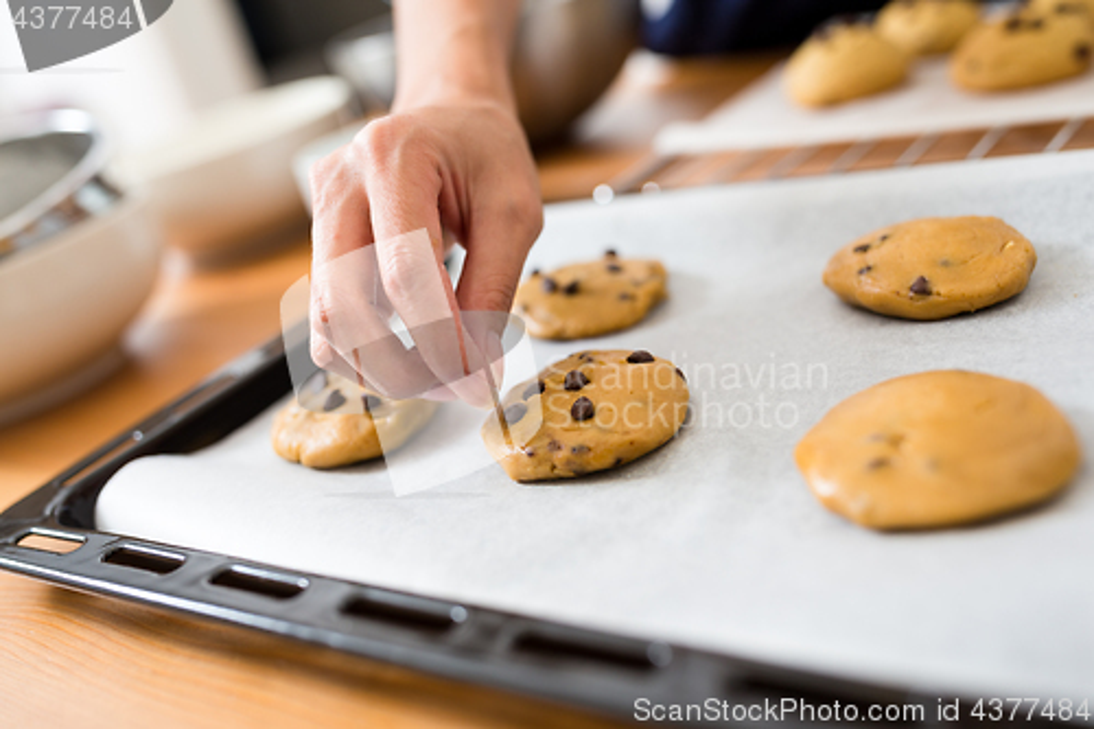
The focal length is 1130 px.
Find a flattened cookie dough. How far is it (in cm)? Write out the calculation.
Location: (937, 452)
Edge pixels: (797, 463), (1077, 441)
Span in the image = √((1077 − 797)² + (463 − 441)²) = 281 px
Actual span ≈ 7.8 cm
Depth = focal length × actual span / span in the image = 1130 × 7.8 / 281 = 31.4 cm
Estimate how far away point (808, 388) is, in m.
0.380
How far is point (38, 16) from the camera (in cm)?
33.5
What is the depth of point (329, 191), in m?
0.372
